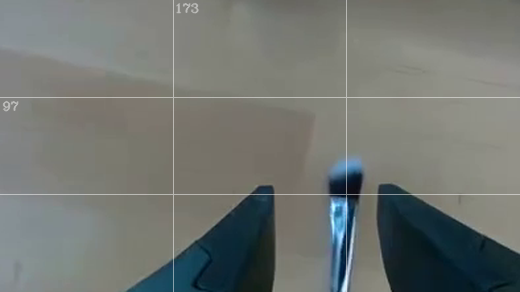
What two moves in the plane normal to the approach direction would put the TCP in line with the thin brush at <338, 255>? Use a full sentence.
Getting the TCP in line with the thin brush at <338, 255> takes 0.2 inches to the right and 1.3 inches down.

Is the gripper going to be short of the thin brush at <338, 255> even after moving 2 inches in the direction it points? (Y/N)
N

